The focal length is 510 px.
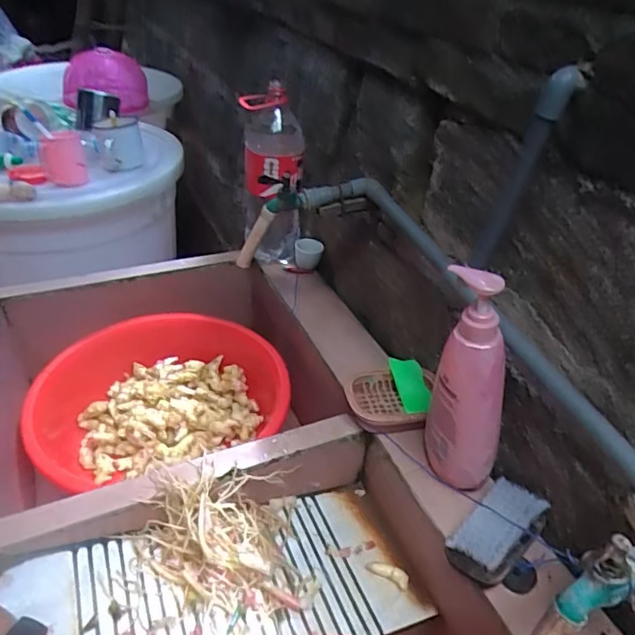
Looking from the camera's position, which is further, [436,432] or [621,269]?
[436,432]

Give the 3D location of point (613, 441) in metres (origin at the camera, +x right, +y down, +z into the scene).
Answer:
(0.245, 0.103, 0.427)

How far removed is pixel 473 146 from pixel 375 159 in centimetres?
24.3

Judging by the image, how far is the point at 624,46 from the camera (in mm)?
432

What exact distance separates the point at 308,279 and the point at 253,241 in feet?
0.929

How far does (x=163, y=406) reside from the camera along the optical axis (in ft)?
3.035

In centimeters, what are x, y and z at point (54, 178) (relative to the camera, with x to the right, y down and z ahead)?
(-65.5, -34.6, 128.3)

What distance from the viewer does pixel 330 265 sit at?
3.418 feet

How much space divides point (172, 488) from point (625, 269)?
0.530 metres

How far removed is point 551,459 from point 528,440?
1.40 inches

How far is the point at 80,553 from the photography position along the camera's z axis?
575 mm

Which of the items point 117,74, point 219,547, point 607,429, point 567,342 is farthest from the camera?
point 117,74

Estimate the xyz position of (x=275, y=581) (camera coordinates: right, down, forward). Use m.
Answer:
(-0.048, 0.307, 0.599)

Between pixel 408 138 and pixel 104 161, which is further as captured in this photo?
pixel 104 161

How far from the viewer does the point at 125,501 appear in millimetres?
587

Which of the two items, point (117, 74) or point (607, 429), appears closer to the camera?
point (607, 429)

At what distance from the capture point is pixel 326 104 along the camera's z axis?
1056 millimetres

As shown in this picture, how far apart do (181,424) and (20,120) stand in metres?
1.085

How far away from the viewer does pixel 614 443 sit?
42.6cm

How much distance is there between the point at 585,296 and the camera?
505 mm

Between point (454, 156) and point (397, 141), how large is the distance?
0.162m

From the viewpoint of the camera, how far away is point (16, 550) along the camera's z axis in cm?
55.7

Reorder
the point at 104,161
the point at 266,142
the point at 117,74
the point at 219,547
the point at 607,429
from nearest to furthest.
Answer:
the point at 607,429, the point at 219,547, the point at 266,142, the point at 104,161, the point at 117,74
